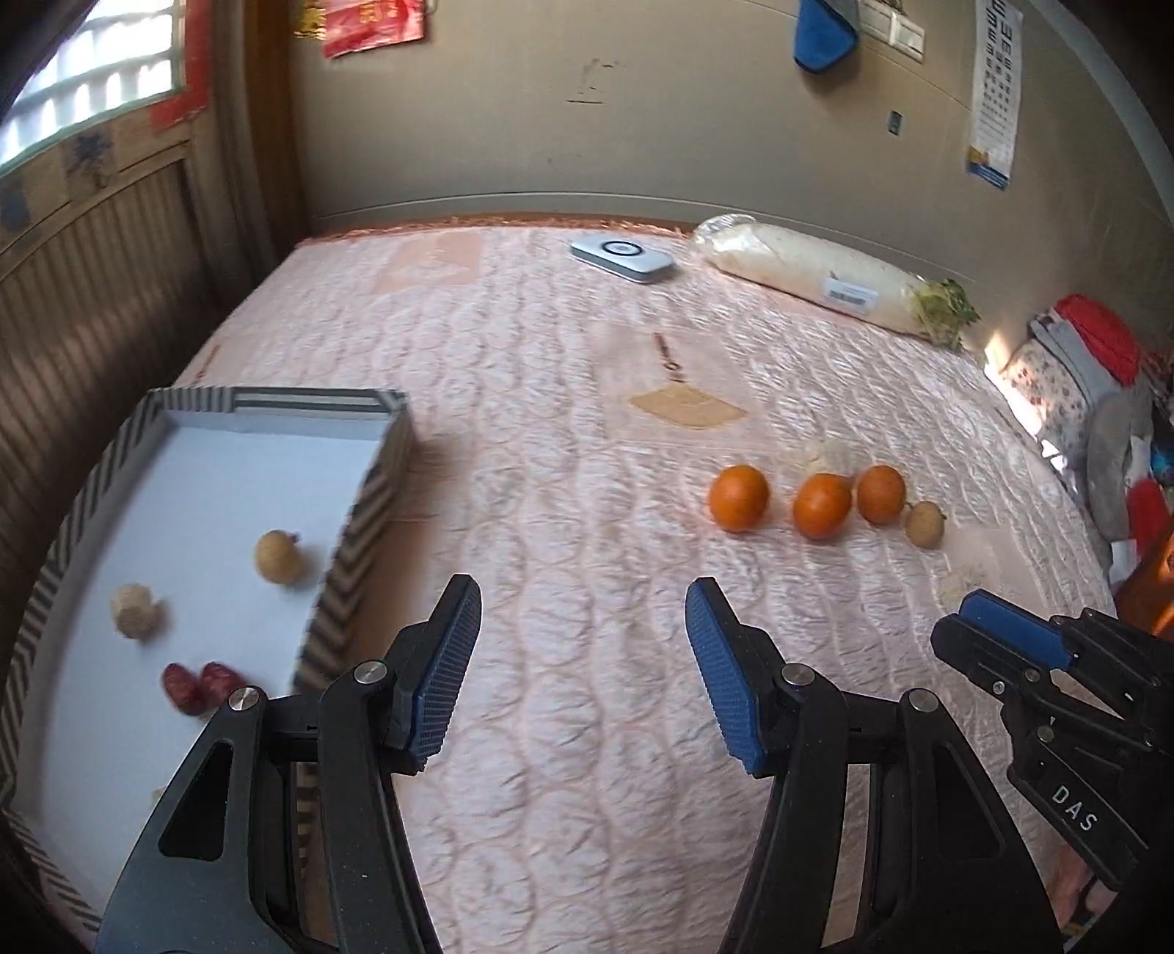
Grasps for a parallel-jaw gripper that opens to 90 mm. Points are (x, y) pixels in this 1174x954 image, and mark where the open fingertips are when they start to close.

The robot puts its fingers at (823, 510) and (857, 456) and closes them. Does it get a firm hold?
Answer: No

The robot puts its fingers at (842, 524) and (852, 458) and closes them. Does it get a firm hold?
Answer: No

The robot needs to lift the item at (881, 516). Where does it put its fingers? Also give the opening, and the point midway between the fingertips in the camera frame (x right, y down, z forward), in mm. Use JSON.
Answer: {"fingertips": [[840, 463], [906, 550]], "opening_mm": 68, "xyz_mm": [170, 15, 222]}

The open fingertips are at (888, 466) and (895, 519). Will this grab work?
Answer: No

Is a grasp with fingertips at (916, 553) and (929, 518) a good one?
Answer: Yes

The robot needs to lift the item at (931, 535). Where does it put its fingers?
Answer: [[908, 498], [930, 567]]

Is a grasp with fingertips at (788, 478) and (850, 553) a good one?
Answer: Yes

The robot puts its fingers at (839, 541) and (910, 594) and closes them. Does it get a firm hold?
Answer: No

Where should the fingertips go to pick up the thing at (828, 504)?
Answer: [[776, 489], [850, 548]]

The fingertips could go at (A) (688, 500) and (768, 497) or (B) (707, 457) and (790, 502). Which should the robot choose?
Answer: A

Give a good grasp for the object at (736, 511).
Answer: [[688, 486], [776, 535]]

